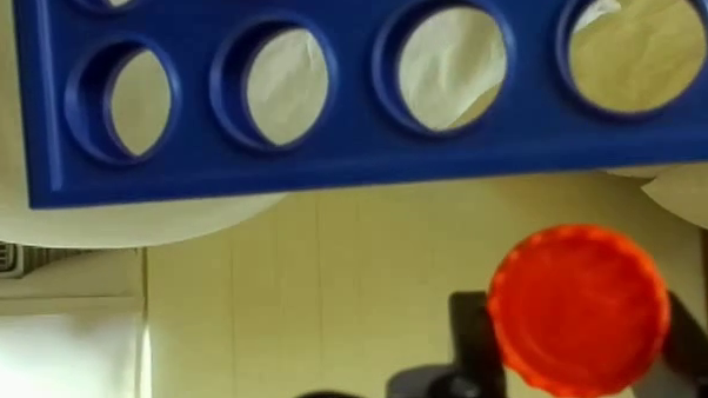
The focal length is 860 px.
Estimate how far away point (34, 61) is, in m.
0.184
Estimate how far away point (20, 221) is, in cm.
59.9
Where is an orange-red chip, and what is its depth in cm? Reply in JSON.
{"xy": [579, 303], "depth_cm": 15.0}
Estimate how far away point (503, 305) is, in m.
0.151
